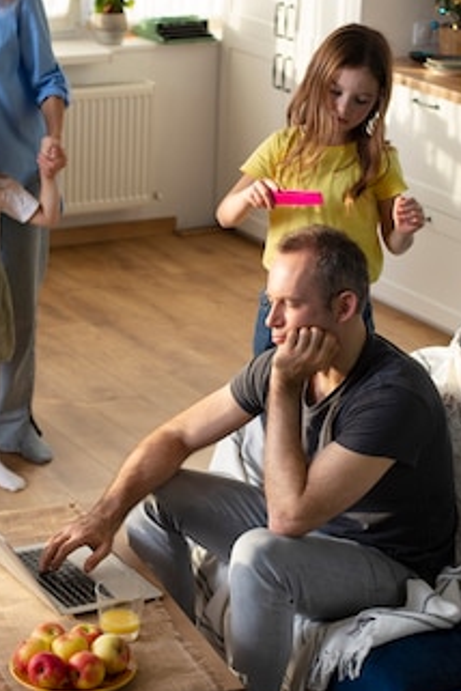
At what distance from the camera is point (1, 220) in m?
5.30

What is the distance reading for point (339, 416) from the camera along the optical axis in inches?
147

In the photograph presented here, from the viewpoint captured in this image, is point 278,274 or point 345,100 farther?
point 345,100

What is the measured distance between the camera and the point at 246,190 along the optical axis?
15.5ft

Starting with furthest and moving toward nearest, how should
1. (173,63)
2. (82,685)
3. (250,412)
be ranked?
(173,63) > (250,412) > (82,685)

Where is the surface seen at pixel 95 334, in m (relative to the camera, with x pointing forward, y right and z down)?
(6.69, -0.46, -0.04)

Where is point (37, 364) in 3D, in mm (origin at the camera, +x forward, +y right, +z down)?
(6371, -627, 63)

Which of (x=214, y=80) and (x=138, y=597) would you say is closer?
(x=138, y=597)

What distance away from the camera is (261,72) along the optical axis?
7577mm

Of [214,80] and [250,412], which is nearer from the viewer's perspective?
[250,412]

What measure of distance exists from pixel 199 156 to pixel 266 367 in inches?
163

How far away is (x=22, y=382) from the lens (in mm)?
5542

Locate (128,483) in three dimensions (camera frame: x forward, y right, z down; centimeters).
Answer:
(391, -20, 28)

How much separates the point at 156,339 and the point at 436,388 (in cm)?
286

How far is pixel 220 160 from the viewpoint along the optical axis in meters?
7.95

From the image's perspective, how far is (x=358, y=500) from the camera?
3702 millimetres

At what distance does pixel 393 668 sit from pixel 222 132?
4.57 metres

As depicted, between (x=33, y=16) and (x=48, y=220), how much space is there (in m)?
0.55

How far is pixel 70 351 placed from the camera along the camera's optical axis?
257 inches

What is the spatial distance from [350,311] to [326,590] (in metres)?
0.53

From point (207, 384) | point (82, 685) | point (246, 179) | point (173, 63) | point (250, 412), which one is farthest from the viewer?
point (173, 63)

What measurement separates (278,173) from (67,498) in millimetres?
1146

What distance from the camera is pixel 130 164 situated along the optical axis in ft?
25.3
